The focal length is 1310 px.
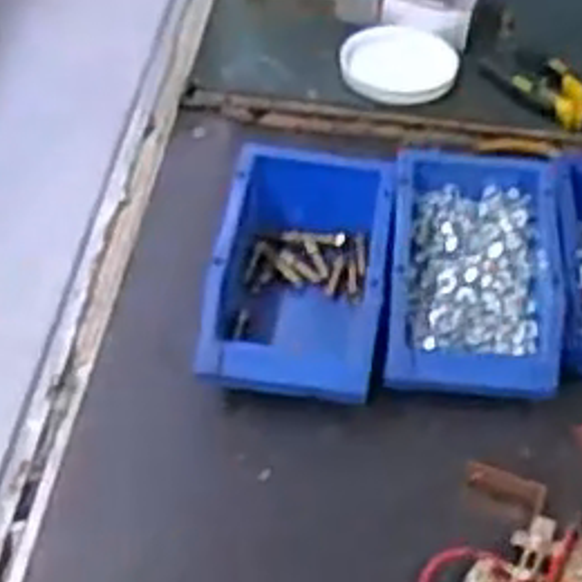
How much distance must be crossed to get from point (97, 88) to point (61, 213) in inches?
5.93

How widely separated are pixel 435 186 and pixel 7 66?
388mm

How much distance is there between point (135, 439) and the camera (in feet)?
2.801

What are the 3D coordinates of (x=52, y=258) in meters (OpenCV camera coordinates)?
(-0.171, -0.024, 0.962)

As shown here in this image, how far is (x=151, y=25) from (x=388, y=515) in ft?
1.753

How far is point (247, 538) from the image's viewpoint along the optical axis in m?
0.812

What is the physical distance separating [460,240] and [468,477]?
18.6cm

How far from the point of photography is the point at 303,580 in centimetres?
79.7

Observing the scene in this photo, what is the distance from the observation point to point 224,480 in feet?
2.756

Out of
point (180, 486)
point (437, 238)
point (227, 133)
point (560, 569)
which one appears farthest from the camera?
point (227, 133)

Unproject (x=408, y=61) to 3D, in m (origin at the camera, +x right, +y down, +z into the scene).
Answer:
(0.099, -0.193, 1.090)

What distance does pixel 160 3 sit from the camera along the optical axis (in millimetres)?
1182

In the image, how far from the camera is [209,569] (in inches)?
31.31

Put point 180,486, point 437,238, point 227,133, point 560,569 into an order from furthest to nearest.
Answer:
1. point 227,133
2. point 437,238
3. point 180,486
4. point 560,569

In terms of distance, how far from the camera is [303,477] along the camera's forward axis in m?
0.842

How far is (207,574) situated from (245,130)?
0.402 metres

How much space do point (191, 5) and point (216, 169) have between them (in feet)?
0.707

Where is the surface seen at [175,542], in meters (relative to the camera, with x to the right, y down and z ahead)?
(-0.068, 0.149, 0.805)

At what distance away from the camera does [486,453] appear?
0.856 m

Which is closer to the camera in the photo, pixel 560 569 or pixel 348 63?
pixel 560 569

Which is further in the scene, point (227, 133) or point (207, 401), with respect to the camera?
point (227, 133)

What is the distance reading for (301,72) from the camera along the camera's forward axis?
1097mm
